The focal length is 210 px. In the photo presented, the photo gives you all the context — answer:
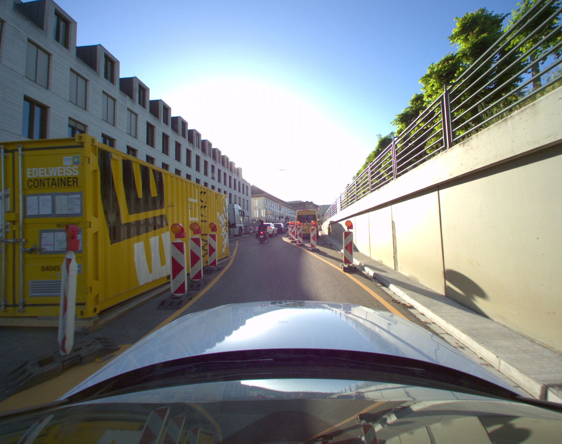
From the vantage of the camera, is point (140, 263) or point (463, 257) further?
point (140, 263)

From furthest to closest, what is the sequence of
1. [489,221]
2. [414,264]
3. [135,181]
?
[414,264]
[135,181]
[489,221]

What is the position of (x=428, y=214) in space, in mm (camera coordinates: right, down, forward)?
(2851, -128, 4190)

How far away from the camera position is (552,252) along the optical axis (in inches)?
84.8

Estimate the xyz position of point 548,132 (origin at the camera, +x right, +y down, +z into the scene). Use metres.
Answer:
(2.59, -0.86, 2.07)

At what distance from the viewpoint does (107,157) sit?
10.8 ft

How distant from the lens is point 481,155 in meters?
2.82

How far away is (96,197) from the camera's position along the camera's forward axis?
10.4 ft

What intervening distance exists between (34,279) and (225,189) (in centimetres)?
4009

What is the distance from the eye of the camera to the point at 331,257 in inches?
347

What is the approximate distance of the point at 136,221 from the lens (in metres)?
3.94

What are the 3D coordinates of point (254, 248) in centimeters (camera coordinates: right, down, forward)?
(-181, 158, 1230)

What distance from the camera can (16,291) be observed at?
318 centimetres

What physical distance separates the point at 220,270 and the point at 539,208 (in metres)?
6.66

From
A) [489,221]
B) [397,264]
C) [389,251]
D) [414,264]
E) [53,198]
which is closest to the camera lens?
[489,221]

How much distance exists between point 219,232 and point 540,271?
7.78m

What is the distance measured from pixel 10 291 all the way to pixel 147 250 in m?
1.81

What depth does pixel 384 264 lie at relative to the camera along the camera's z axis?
6442 mm

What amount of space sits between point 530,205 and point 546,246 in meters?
0.45

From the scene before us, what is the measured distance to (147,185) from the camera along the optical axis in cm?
426

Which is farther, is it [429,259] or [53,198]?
[429,259]

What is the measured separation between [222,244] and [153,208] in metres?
4.24

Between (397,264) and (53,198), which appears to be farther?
(397,264)
